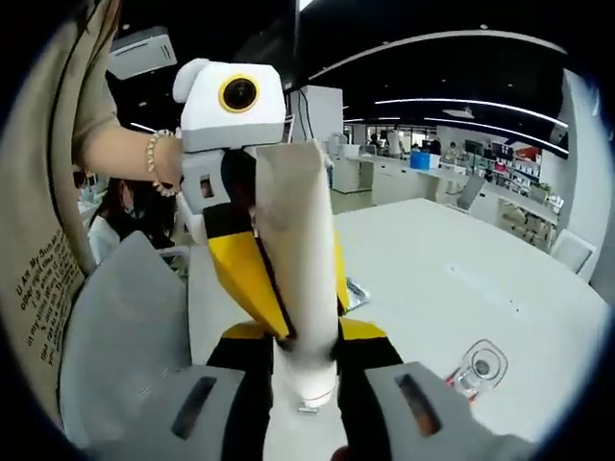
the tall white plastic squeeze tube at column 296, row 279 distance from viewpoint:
7 centimetres
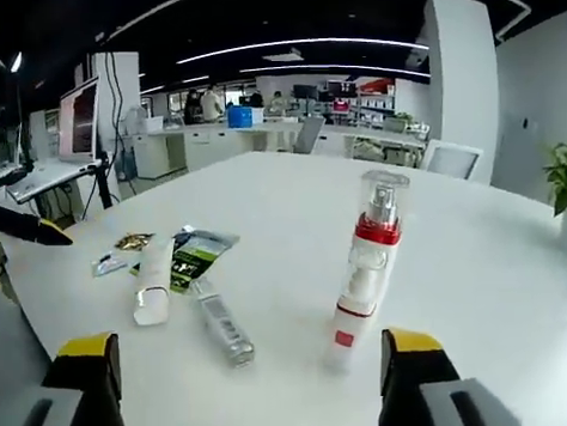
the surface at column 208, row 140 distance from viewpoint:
285 centimetres
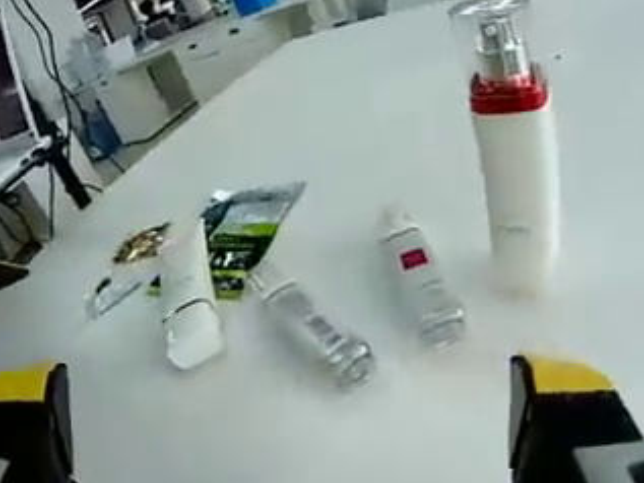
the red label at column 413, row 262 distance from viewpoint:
26 centimetres
